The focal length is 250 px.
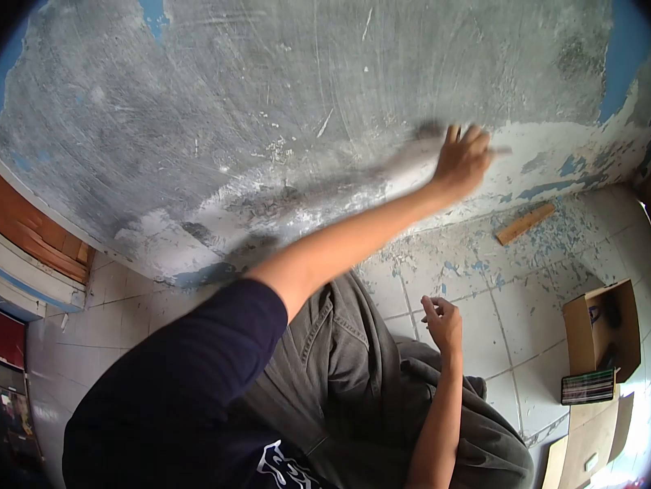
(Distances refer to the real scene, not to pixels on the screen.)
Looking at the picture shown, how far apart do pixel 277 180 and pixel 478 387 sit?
496 millimetres

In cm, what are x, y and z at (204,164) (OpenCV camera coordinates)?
(-17.9, -11.7, 32.6)

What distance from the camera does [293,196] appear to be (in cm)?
43.0

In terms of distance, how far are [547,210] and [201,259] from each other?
0.987 metres

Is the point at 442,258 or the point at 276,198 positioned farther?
the point at 442,258

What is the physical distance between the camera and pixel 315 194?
0.433m

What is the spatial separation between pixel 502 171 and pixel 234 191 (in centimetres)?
53.0

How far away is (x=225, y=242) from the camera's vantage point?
518 mm

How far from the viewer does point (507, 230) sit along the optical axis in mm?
543

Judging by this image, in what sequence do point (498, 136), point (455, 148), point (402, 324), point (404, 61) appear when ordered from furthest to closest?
1. point (402, 324)
2. point (498, 136)
3. point (455, 148)
4. point (404, 61)

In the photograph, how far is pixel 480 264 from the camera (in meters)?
0.533

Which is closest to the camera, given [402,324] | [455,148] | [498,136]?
[455,148]

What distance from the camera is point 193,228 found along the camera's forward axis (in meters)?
0.458

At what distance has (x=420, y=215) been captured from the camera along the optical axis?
0.964ft

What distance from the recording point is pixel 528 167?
0.414 m

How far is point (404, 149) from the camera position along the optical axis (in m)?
0.361

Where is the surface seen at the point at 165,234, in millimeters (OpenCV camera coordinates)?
(-339, -21, 455)

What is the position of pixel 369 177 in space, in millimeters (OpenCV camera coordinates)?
(74, -113, 412)

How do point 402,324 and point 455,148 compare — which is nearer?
point 455,148

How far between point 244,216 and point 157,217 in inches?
7.00

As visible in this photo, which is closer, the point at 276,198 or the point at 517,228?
the point at 276,198

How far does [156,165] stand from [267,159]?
0.175m

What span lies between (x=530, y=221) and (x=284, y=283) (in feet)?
2.300
